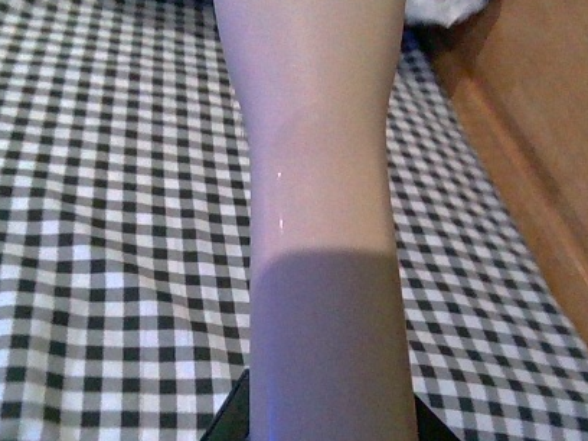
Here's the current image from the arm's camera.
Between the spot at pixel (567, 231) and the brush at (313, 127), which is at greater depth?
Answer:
the spot at pixel (567, 231)
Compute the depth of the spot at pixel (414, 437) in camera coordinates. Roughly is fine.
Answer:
8cm
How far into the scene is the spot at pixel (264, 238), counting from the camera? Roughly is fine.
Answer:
9cm
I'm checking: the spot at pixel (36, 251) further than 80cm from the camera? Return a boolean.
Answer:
false
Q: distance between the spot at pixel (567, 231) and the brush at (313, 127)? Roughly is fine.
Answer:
47cm
